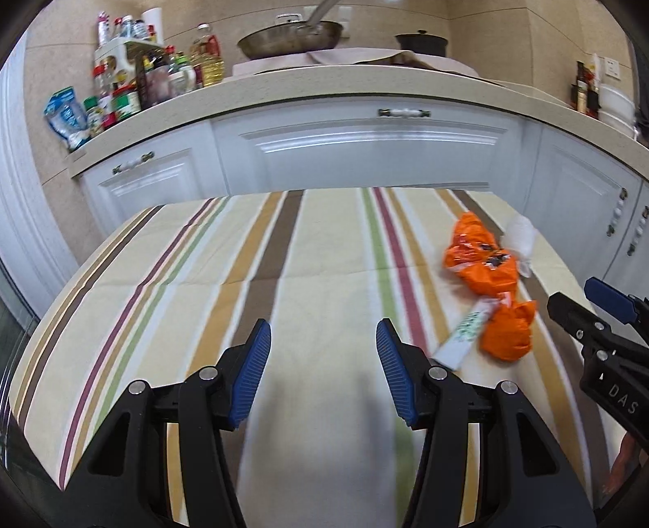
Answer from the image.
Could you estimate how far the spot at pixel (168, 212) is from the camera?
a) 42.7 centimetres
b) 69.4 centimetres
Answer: a
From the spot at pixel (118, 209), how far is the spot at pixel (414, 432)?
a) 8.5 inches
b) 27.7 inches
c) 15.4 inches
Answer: b
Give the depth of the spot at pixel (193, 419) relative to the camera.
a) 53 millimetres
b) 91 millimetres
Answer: a
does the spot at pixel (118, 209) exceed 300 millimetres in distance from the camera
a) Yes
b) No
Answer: a
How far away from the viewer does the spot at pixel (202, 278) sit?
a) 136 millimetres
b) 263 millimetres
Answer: b
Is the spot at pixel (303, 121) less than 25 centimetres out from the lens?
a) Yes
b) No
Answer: b
